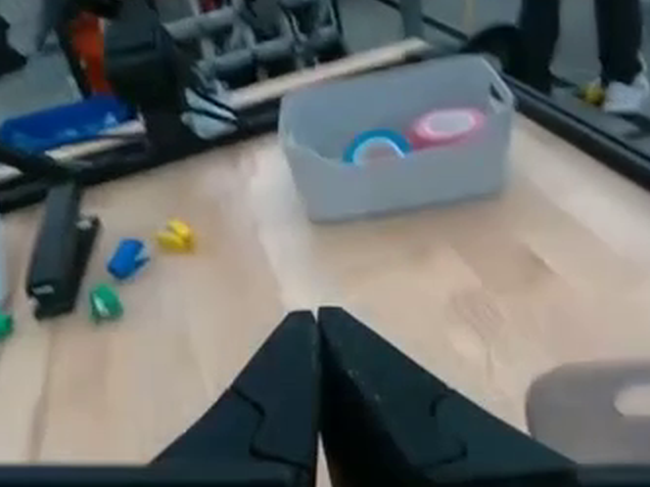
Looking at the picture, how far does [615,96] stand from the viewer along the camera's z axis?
2.496 meters

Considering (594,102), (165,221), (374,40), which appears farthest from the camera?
(374,40)

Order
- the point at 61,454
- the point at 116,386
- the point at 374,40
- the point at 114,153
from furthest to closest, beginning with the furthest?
the point at 374,40
the point at 114,153
the point at 116,386
the point at 61,454

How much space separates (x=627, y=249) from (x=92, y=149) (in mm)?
629

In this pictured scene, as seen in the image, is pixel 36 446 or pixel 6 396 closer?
pixel 36 446

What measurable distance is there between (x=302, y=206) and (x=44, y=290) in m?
0.246

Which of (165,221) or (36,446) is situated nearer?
(36,446)

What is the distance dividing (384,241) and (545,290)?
0.135 metres

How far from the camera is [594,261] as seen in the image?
0.468 meters

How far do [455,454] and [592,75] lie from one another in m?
3.011

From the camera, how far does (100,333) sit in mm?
498

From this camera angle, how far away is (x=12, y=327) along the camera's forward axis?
0.527 m

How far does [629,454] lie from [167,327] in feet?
1.056

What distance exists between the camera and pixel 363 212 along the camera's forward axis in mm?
565

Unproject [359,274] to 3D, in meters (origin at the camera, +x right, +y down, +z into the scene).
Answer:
(0.025, 0.024, 0.503)

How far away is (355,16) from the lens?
368.7 centimetres

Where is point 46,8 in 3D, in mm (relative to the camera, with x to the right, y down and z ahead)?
(-196, -165, 421)

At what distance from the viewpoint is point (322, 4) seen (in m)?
2.332

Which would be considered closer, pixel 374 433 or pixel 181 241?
pixel 374 433

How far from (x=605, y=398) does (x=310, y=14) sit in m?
2.260

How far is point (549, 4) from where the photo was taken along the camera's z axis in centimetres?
232.3

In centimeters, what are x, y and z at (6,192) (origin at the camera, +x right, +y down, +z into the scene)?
(-38.4, -6.1, 72.4)

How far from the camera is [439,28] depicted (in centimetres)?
346.0
